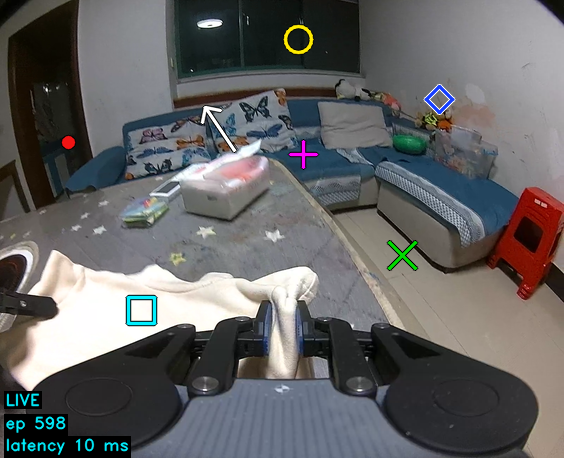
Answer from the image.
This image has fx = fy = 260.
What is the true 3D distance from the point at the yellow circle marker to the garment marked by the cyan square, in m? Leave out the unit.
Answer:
3.10
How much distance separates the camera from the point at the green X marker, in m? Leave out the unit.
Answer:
1.33
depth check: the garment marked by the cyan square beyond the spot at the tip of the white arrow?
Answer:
No.
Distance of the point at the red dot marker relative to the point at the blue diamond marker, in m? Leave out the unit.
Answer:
4.36
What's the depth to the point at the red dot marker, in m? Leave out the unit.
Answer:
2.51
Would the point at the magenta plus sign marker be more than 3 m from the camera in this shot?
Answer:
No.
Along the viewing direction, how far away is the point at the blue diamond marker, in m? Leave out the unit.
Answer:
1.63
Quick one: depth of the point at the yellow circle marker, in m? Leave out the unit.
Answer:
2.24
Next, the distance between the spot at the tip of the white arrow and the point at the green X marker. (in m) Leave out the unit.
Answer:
1.72
